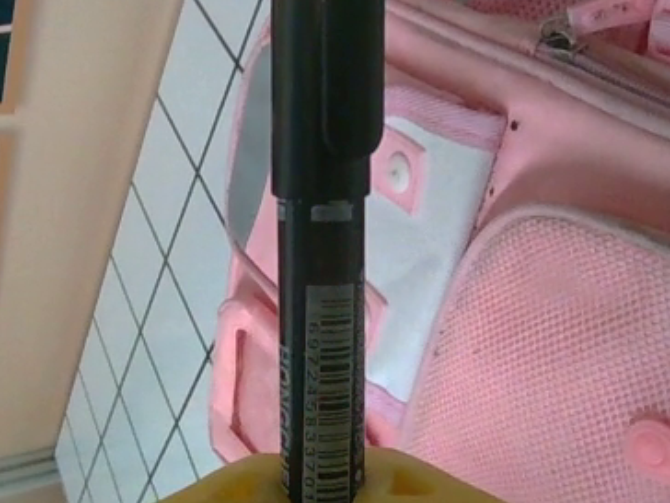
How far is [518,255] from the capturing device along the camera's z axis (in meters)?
0.223

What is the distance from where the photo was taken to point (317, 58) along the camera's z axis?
69 millimetres

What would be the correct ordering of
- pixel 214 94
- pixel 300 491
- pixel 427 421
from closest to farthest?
1. pixel 300 491
2. pixel 427 421
3. pixel 214 94

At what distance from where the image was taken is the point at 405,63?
0.264 meters

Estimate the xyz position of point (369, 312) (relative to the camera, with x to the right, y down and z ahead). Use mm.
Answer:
(13, 22, 274)

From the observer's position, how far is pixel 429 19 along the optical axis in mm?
252

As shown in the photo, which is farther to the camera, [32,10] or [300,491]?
[32,10]

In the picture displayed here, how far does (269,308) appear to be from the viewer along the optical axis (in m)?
0.372

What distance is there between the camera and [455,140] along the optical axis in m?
0.239

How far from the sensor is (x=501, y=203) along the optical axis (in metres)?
0.234

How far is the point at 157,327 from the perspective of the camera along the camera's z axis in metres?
0.643

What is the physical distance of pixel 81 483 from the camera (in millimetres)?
879

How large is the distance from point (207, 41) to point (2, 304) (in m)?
0.418

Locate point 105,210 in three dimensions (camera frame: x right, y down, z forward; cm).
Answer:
(-23.4, -4.2, 73.2)

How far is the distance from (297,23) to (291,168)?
1.4 cm

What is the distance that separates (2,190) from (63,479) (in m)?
0.464

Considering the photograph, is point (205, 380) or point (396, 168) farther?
point (205, 380)

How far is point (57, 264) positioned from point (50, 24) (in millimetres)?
288

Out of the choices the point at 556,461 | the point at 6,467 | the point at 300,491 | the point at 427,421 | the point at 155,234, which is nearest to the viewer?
the point at 300,491

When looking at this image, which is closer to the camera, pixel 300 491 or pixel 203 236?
pixel 300 491

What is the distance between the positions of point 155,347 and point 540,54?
1.653ft

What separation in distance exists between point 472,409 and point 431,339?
0.027 metres

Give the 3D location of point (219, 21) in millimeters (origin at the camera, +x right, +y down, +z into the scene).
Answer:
(-81, -163, 506)
